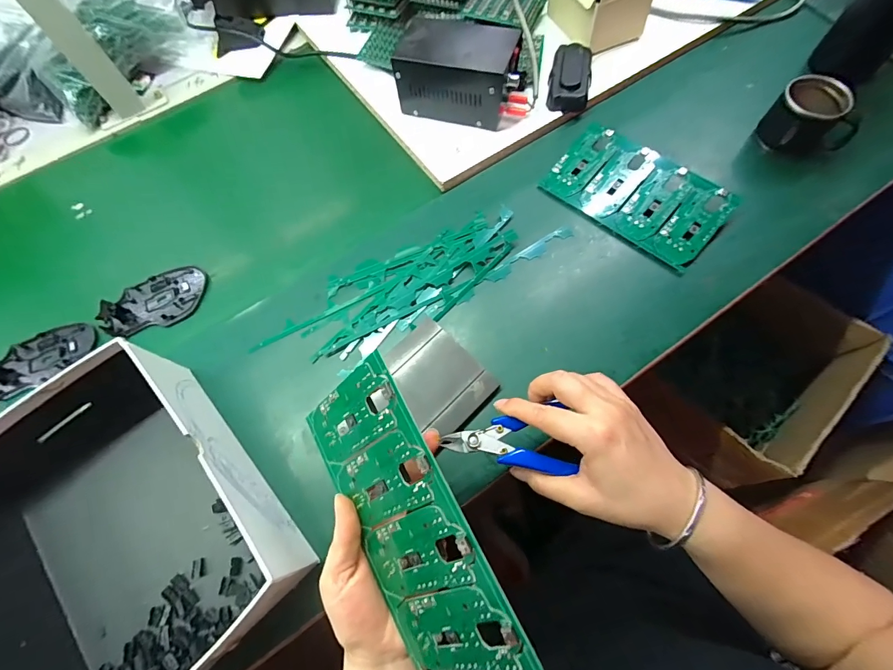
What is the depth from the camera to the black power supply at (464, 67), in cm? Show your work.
Edge pixels: (394, 48), (514, 70)
True size across the line of sight: about 15.0 cm
Apparent size = sqrt((514 - 394)^2 + (70 - 48)^2) = 122 px
Focal length: about 390 px
Distance from the camera = focal length * true size / apparent size = 390 * 15.0 / 122 = 48.0 cm
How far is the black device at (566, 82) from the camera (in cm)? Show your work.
Edge pixels: (574, 42), (563, 114)
True size across the line of sight: about 9.5 cm
Apparent size = sqrt((574 - 563)^2 + (114 - 42)^2) = 73 px
Distance from the camera = focal length * true size / apparent size = 390 * 9.5 / 73 = 50.8 cm
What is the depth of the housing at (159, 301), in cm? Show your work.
Edge pixels: (101, 328), (208, 280)
True size across the line of sight: about 13.5 cm
Apparent size = sqrt((208 - 101)^2 + (328 - 280)^2) = 117 px
Distance from the camera = focal length * true size / apparent size = 390 * 13.5 / 117 = 45.0 cm
